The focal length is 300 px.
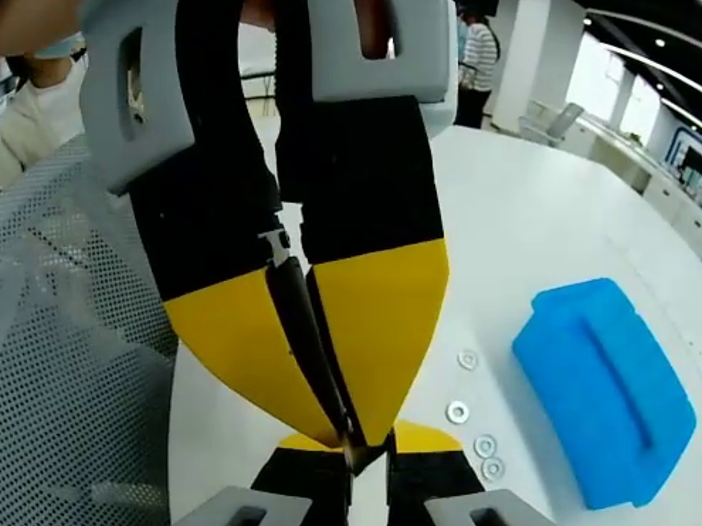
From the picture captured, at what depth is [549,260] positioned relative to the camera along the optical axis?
0.958 ft

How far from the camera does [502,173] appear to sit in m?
0.465

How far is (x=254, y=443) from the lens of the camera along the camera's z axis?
142 mm

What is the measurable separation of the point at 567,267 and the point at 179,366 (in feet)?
1.296

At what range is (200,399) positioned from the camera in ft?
0.516

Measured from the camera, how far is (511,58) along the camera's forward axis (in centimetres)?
284.3

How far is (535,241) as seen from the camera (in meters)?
0.316

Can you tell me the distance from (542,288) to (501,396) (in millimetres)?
139

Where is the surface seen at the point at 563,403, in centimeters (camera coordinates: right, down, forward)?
(13.8, 9.1, 14.3)

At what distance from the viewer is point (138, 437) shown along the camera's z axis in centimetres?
13.7

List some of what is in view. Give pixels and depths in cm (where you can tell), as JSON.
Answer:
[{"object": "thin dark metal tweezers", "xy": [307, 323]}, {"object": "blue rectangular plastic container", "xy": [607, 387], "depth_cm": 16.8}]

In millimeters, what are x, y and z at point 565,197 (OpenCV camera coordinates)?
(392, -126, 443)

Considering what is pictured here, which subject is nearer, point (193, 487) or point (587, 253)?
point (193, 487)

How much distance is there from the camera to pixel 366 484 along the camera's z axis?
0.131 m

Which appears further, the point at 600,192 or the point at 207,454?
the point at 600,192

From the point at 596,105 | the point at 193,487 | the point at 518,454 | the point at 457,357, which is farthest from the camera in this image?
the point at 596,105

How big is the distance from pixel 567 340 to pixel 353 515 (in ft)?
0.524

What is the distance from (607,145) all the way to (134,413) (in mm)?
3557
